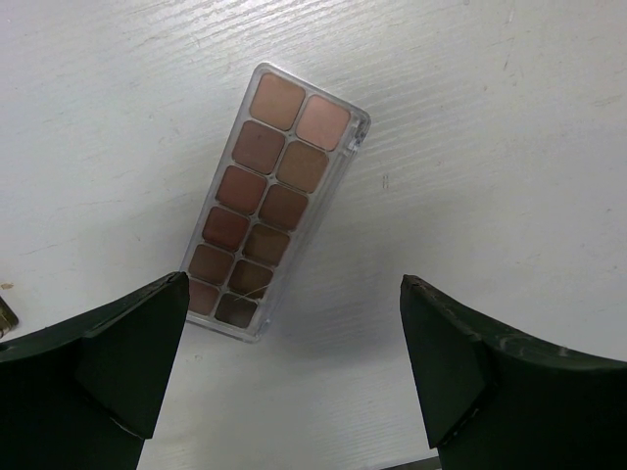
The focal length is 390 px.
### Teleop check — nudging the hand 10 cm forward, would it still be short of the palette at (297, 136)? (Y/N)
N.

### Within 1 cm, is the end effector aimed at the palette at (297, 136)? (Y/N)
N.

